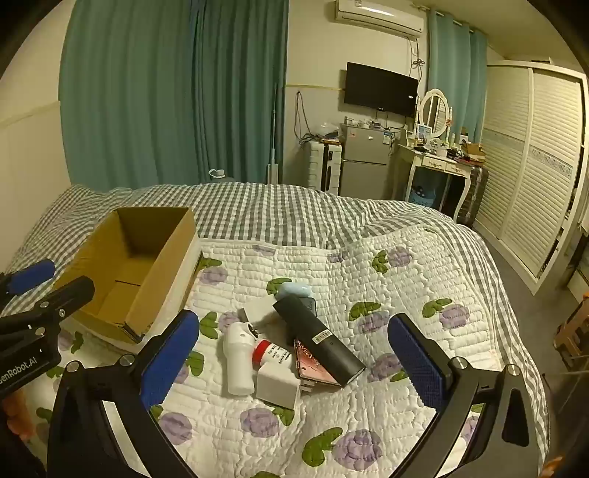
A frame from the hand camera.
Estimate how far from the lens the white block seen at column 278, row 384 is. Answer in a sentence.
The estimated depth of the white block seen at column 278, row 384 from the camera is 8.8in.
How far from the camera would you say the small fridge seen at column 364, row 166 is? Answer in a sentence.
The camera is separated from the small fridge seen at column 364, row 166 by 70.6in.
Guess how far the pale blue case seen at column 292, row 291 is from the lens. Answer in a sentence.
Relative to the camera, the pale blue case seen at column 292, row 291 sits at a depth of 13.3in.
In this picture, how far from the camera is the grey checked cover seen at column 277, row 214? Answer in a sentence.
The depth of the grey checked cover seen at column 277, row 214 is 20.1in.
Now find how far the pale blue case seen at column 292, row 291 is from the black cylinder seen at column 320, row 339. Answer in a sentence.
A straight line from the black cylinder seen at column 320, row 339 to the pale blue case seen at column 292, row 291 would be 3.7in long.
